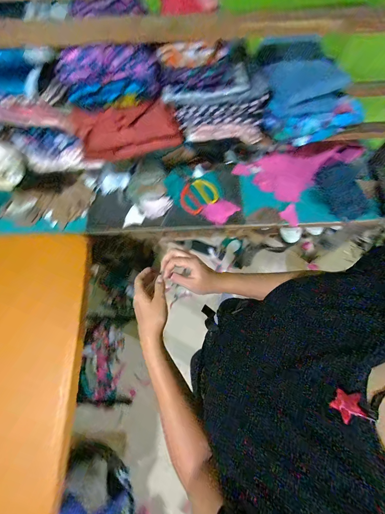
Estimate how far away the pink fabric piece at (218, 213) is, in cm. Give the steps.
Edge pixels: (200, 213), (240, 209)
Actual span ≈ 13.8 cm
Span in pixels = √((240 − 200)² + (213 − 209)²) = 40 px
Focal length ≈ 240 px
Depth = focal length × actual span ÷ span in pixels = 240 × 13.8 ÷ 40 = 82.8 cm
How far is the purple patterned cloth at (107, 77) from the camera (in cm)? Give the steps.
Edge pixels: (58, 79), (160, 66)
Actual span ≈ 20.2 cm
Span in pixels = √((160 − 58)² + (79 − 66)²) = 103 px
Depth = focal length × actual span ÷ span in pixels = 240 × 20.2 ÷ 103 = 47.1 cm
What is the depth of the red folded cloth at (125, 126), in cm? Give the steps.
Edge pixels: (75, 135), (178, 124)
Actual span ≈ 23.6 cm
Span in pixels = √((178 − 75)² + (135 − 124)²) = 104 px
Depth = focal length × actual span ÷ span in pixels = 240 × 23.6 ÷ 104 = 54.5 cm
